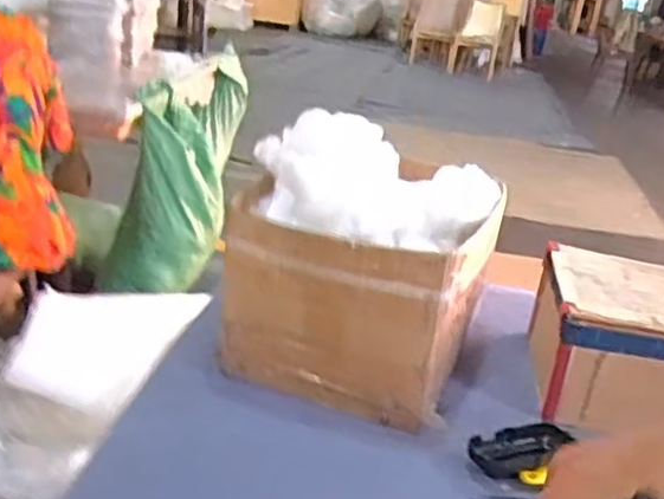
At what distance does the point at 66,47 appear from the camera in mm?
2651

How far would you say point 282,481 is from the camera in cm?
71.8

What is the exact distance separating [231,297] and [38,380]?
0.908 m

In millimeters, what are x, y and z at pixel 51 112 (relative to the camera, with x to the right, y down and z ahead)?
(-620, -302, 1776)

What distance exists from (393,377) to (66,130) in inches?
53.90

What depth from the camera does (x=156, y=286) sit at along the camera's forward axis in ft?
7.703

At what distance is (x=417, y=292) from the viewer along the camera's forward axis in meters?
0.746

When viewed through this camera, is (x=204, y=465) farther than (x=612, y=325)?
No

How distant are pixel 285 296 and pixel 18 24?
1179 millimetres

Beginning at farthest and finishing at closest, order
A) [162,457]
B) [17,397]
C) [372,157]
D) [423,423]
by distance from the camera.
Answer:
[17,397] > [372,157] > [423,423] > [162,457]

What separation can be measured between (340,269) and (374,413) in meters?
0.163

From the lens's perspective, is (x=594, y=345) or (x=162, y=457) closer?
(x=162, y=457)

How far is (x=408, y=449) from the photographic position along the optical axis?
781 millimetres

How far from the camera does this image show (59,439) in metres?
1.537

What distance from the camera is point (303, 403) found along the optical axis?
83.5 centimetres

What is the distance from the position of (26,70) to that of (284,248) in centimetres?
113.8

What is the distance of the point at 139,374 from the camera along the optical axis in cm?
167.0

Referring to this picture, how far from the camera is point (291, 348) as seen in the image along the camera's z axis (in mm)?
815

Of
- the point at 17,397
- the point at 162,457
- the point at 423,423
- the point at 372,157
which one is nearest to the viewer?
the point at 162,457

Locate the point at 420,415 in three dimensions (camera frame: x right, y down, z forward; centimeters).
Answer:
(8.9, 16.7, 79.1)

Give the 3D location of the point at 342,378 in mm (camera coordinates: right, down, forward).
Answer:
(11, 133, 810)

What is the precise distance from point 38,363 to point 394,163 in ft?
3.288
